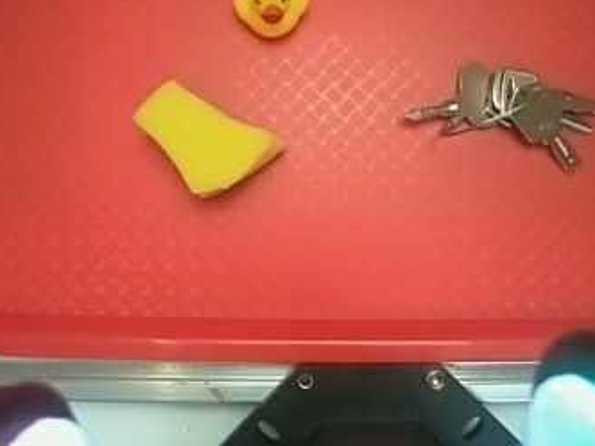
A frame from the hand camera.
**What's the camera's distance to the red tray at pixel (x=330, y=310)?
(A) 28.1 cm
(B) 43.8 cm**
A

**Find the distance between the sponge at pixel (x=206, y=138) and the camera.
(A) 26.2 cm
(B) 3.6 cm
(C) 13.5 cm
(D) 7.0 cm**
A

**Can you tell how far the surface at (x=551, y=287) is from the camera?
(A) 28.0 cm
(B) 58.9 cm**
A

**The surface at (x=280, y=305) is how far from the camera?
(A) 28.1 cm
(B) 45.0 cm**
A

**depth of the surface at (x=76, y=289)
(A) 28.3 cm
(B) 51.1 cm**
A

**Work out how far the surface at (x=124, y=246) is from the red tray at pixel (x=330, y=310).
(A) 43.0 cm
(B) 88.2 cm
(C) 10.2 cm
(D) 21.0 cm**
C

